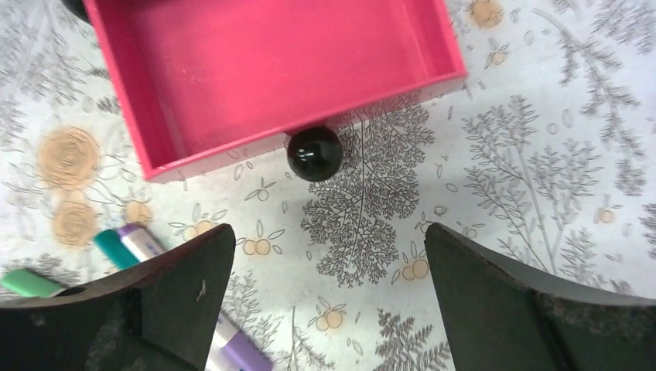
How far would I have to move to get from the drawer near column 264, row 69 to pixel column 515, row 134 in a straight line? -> 15.9 centimeters.
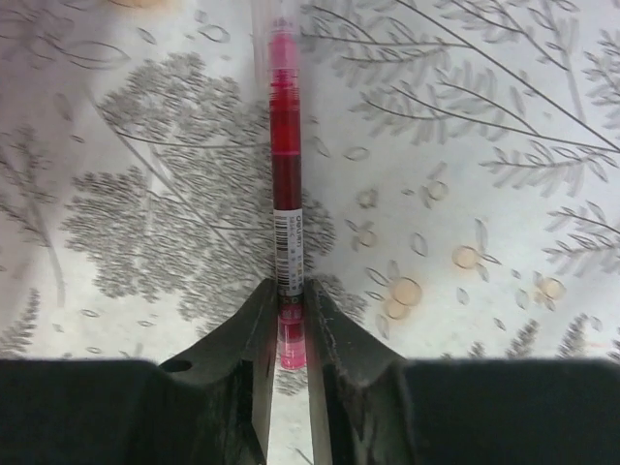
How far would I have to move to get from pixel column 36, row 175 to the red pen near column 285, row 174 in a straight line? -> 8.9 centimeters.
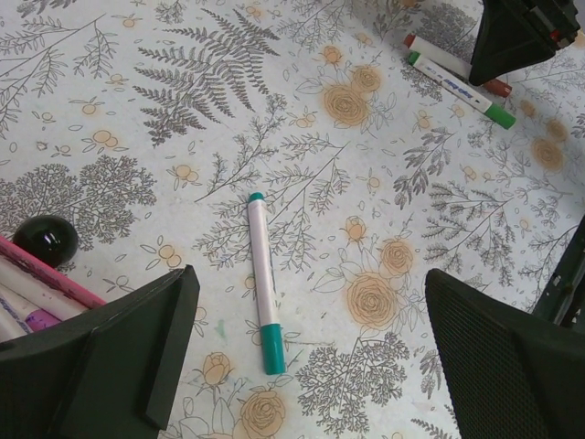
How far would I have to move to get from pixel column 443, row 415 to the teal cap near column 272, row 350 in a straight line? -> 13.0 centimeters.
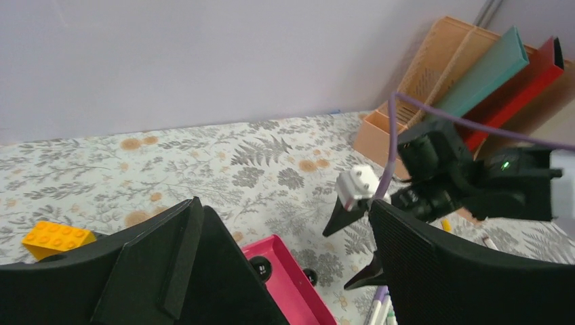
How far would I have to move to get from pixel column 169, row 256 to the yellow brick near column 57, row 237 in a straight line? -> 33.9 centimeters.
